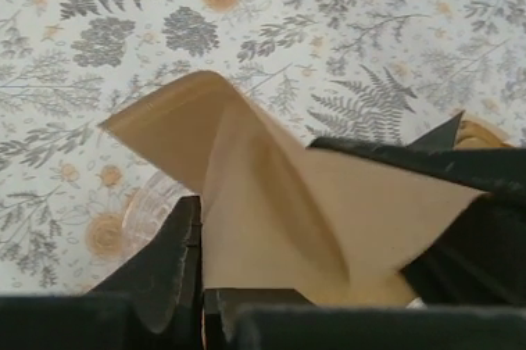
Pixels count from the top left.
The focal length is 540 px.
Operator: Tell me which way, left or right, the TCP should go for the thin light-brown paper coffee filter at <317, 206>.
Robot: Horizontally, the thin light-brown paper coffee filter at <317, 206> is offset from the gripper to the right.
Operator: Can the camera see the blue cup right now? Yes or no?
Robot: no
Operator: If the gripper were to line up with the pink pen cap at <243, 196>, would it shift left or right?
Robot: I can't find the pink pen cap in this picture.
